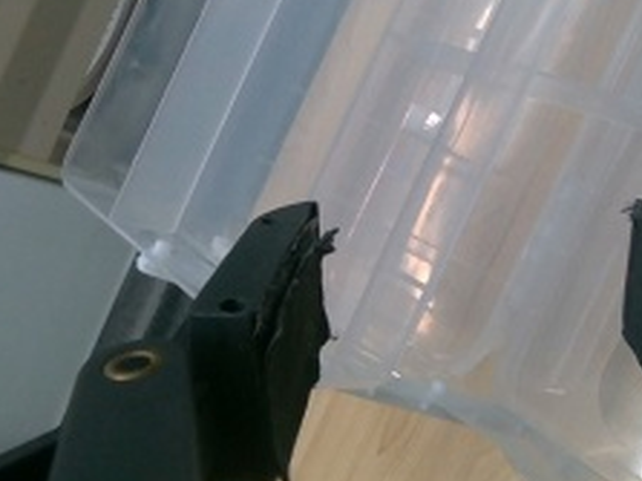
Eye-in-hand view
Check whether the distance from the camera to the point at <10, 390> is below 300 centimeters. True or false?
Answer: true
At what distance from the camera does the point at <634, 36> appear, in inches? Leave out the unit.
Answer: 11.8
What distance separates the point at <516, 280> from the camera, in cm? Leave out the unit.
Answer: 32.1
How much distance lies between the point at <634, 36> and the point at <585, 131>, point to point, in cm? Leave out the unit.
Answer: 5.5
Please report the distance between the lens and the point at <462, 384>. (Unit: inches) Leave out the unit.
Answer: 13.1
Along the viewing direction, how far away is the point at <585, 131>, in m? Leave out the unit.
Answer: 0.310
